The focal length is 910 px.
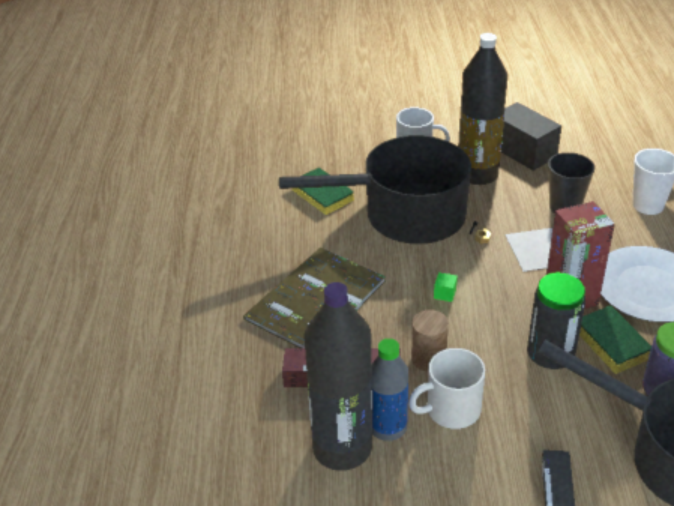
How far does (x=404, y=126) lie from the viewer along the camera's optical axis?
72.63 inches

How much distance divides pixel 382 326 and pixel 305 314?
5.16 inches

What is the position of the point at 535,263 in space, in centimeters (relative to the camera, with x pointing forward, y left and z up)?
(164.8, -36.3, -2.0)

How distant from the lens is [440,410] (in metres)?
1.36

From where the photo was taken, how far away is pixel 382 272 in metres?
1.65

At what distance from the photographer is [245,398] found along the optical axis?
1437mm

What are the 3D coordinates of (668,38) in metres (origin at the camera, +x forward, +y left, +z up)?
(2.311, -0.870, 0.564)

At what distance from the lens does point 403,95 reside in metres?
2.12

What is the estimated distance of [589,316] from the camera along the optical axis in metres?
1.50

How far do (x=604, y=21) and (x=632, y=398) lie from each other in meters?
1.42

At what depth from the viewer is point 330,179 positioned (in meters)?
1.66

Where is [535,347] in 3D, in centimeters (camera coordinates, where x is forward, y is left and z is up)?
(144.1, -31.6, -15.1)

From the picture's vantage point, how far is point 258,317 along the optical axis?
1556 mm

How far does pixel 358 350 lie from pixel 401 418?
20.7 cm

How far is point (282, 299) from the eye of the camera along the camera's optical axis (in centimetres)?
158.7
